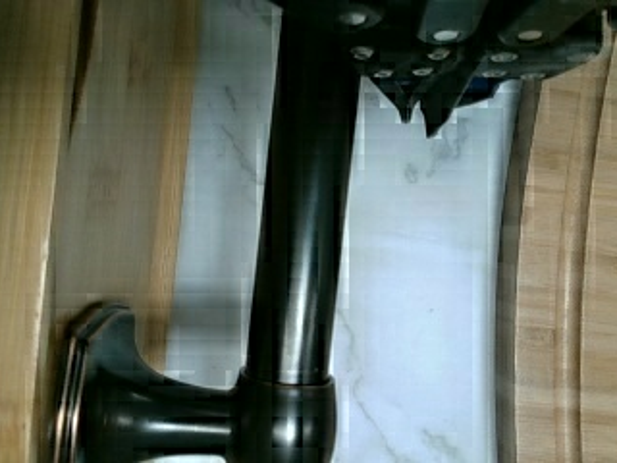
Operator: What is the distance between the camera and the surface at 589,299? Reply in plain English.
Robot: The surface at 589,299 sits 21.9 cm from the camera.
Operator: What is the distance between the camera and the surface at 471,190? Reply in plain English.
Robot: The surface at 471,190 sits 23.1 cm from the camera.
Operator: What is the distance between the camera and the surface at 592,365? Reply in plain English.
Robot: The surface at 592,365 sits 21.8 cm from the camera.
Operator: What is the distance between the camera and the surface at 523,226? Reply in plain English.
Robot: The surface at 523,226 sits 22.3 cm from the camera.
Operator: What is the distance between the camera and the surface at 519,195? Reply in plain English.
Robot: The surface at 519,195 sits 22.5 cm from the camera.
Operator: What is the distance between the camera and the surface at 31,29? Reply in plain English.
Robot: The surface at 31,29 sits 9.8 cm from the camera.
